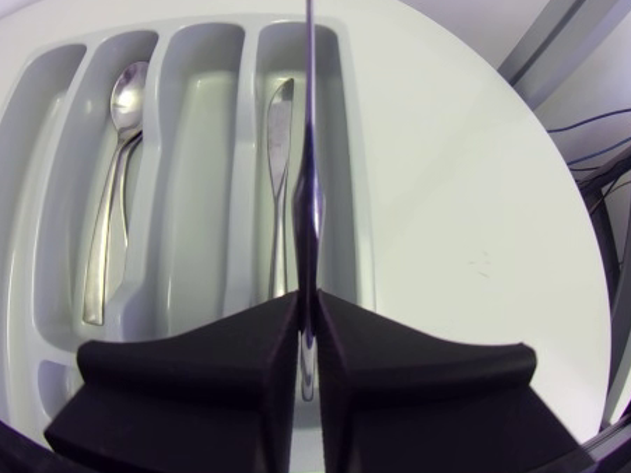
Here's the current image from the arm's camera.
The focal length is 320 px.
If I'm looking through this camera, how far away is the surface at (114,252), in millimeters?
184 millimetres or so.
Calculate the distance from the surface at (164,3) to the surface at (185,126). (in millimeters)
Straight line: 200 millimetres.
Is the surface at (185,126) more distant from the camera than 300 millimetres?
No.
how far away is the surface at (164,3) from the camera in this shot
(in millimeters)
Approximately 260 millimetres.
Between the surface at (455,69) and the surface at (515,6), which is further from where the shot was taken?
The surface at (515,6) is the more distant one.
